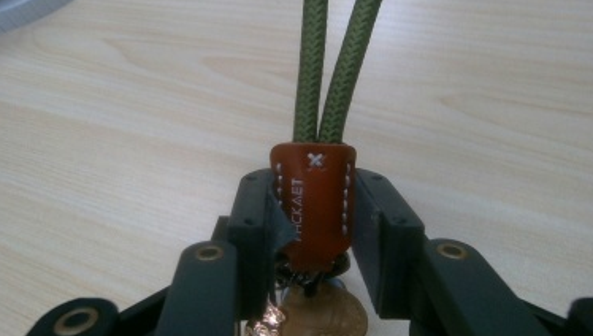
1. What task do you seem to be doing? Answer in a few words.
Picking up a corded keychain
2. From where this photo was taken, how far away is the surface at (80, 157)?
0.195 metres
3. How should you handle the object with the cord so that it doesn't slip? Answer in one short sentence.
Grip the leather piece firmly by its sides and lift slowly, as the cord and metal parts can swing.
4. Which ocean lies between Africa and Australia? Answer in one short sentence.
The Indian Ocean lies between Africa and Australia.
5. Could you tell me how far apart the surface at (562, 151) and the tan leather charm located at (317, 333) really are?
0.154 metres
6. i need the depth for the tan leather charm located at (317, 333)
0.093 metres
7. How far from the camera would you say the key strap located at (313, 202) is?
0.090 metres
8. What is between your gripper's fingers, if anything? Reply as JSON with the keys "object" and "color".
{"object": "leather piece of a corded strap", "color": "reddish brown"}
